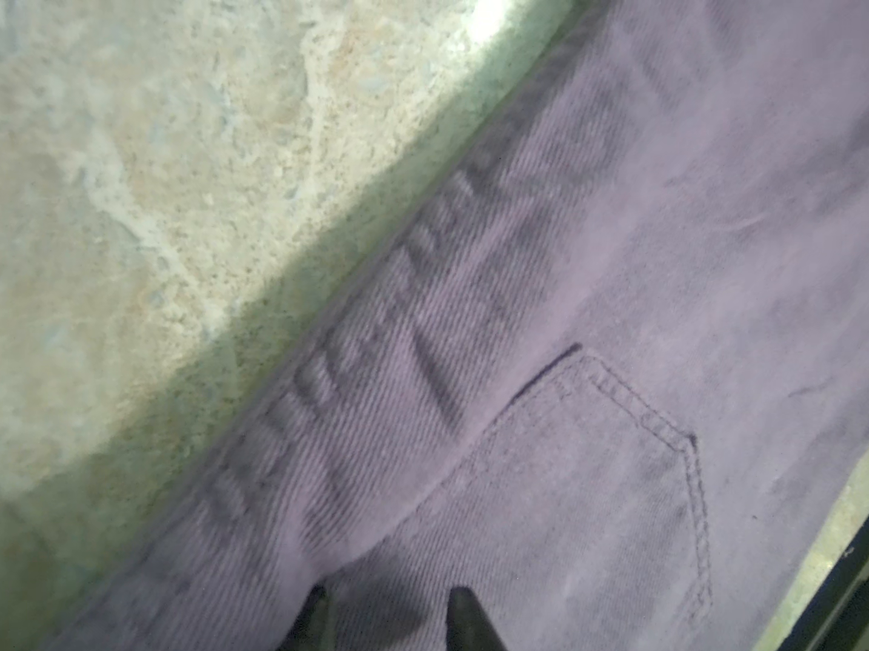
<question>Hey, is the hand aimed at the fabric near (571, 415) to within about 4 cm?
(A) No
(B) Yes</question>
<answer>(A) No</answer>
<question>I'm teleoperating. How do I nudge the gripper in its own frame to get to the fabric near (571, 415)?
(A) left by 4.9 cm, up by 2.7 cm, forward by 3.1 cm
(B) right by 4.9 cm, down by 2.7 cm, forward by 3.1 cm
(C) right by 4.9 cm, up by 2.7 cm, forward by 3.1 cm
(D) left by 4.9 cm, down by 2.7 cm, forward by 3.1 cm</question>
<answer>(C) right by 4.9 cm, up by 2.7 cm, forward by 3.1 cm</answer>
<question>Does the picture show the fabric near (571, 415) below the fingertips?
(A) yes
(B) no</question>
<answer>(B) no</answer>
